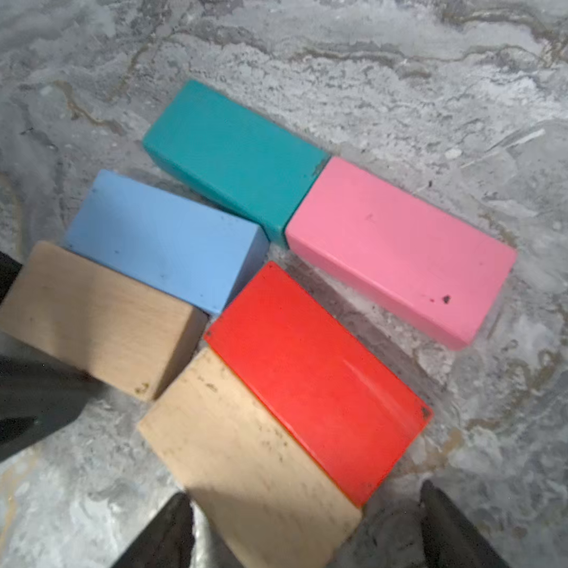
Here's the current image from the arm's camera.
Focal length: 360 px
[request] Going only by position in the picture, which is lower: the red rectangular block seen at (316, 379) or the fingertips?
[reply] The fingertips
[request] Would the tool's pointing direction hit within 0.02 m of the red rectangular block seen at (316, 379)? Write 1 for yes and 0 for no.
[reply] 0
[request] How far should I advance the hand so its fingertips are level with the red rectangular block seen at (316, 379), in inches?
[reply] Around 0.5 in
